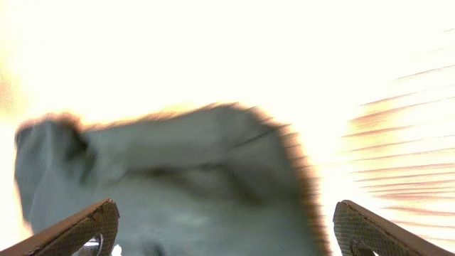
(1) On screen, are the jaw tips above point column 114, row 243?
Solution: Yes
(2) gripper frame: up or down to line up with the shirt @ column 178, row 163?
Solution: Down
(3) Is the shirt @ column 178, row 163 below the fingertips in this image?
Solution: No
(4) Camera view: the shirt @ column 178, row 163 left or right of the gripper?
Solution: Left
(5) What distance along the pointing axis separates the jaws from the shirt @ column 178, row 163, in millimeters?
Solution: 129mm
